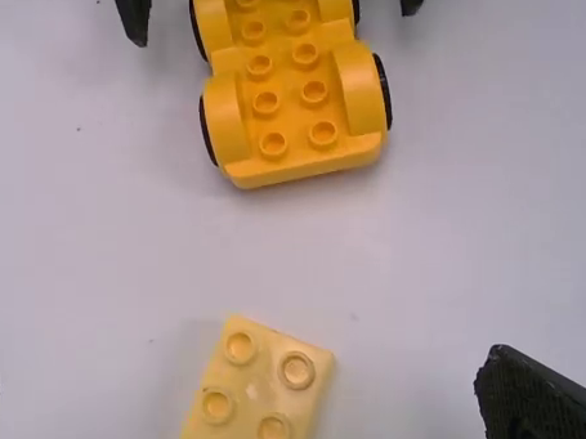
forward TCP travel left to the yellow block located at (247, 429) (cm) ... 2.0
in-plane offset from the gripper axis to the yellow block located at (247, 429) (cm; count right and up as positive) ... 0.4, -4.1
